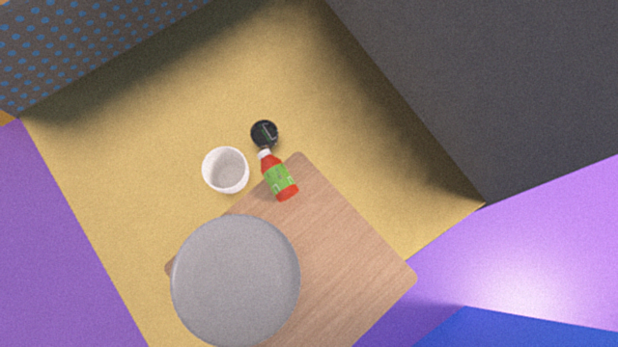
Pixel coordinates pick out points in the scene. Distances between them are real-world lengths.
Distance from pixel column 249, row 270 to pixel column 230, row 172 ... 22.2cm
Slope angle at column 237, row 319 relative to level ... 0 degrees
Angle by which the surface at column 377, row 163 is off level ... 0 degrees
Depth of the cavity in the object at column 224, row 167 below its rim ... 8.9cm
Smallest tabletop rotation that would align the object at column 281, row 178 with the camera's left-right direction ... 59 degrees
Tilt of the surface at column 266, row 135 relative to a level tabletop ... 0 degrees
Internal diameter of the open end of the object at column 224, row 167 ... 8.7cm
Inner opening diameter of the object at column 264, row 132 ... 6.1cm
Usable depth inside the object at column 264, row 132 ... 3.3cm
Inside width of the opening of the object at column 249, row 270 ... 26.9cm
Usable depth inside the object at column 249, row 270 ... 1.8cm
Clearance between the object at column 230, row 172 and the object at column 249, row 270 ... 4.5cm
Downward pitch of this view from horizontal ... 76 degrees
